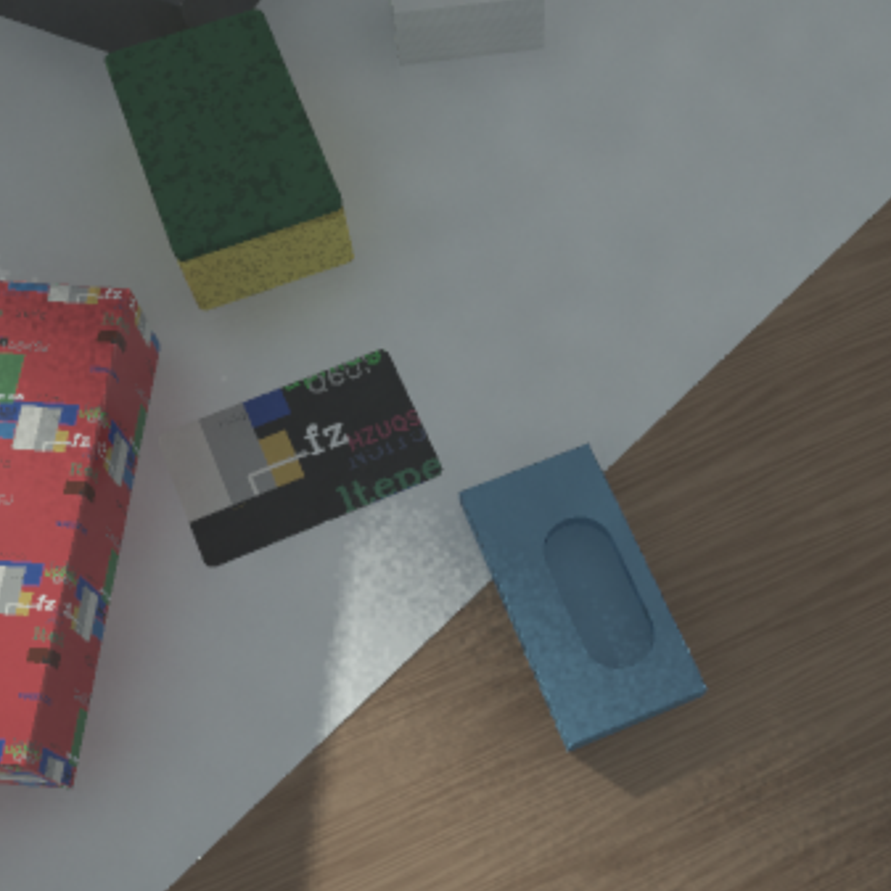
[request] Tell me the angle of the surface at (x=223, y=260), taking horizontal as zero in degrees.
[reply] 89
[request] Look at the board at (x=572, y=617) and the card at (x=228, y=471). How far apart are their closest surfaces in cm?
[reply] 1.2
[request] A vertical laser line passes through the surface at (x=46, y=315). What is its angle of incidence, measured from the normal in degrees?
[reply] 0
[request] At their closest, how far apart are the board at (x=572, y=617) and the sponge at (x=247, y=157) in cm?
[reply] 10.3
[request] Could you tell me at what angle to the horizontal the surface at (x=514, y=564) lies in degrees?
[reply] 0
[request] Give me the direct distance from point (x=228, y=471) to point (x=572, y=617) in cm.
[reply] 12.8
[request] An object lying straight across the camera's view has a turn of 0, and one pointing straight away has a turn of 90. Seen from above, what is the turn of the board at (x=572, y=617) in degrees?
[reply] 69
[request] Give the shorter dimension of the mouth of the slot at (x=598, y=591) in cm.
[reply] 2.4
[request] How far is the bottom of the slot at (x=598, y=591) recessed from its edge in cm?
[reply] 0.6
